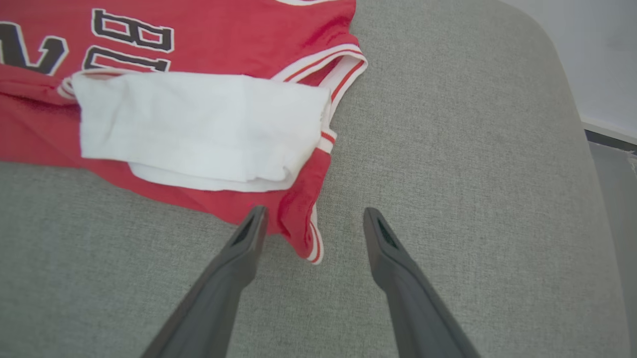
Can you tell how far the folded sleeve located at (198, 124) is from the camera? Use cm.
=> 12.2 centimetres or so.
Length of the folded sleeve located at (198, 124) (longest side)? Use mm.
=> Somewhere around 114 millimetres.
